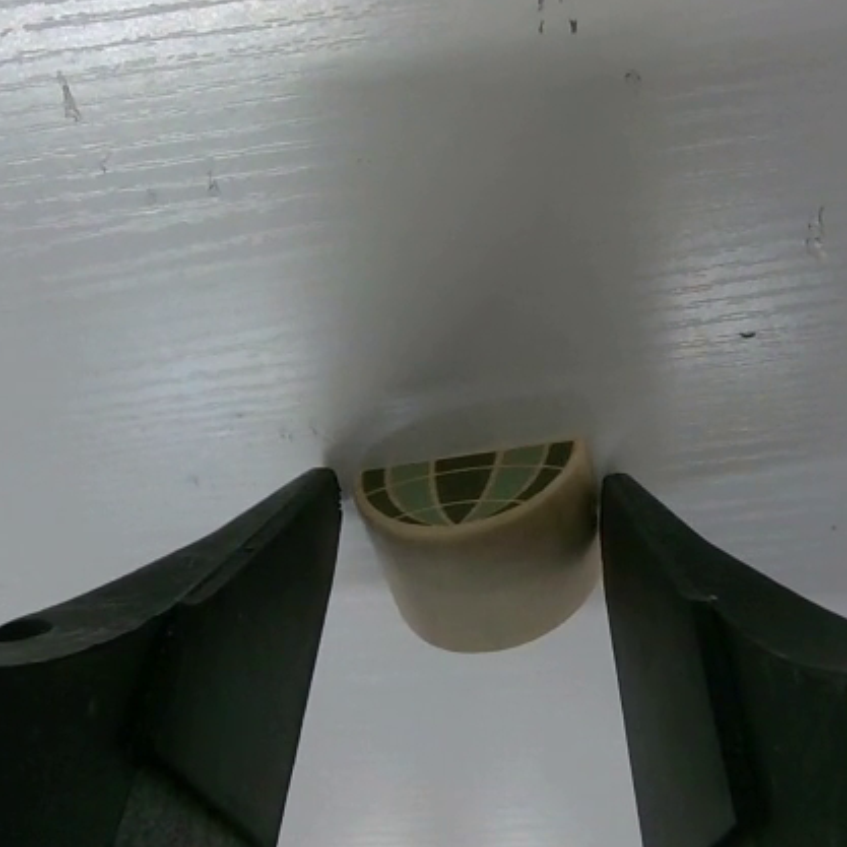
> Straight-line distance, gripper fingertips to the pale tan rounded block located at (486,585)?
approx. 0.9 in
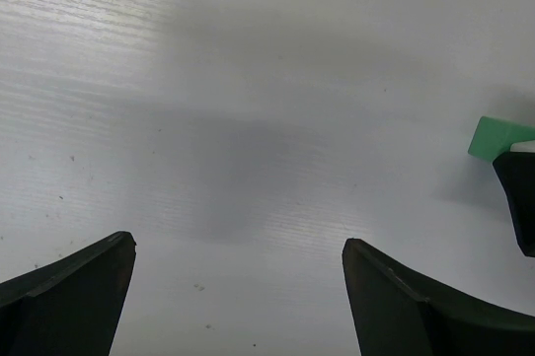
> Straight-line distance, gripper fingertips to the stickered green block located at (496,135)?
approx. 9.0 in
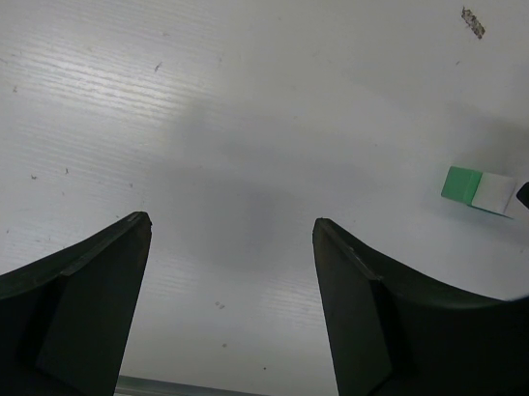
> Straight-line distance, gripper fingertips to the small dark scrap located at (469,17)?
approx. 12.5 in
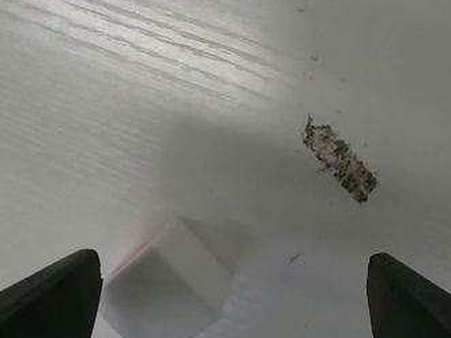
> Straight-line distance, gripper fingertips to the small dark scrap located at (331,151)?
approx. 2.0 in
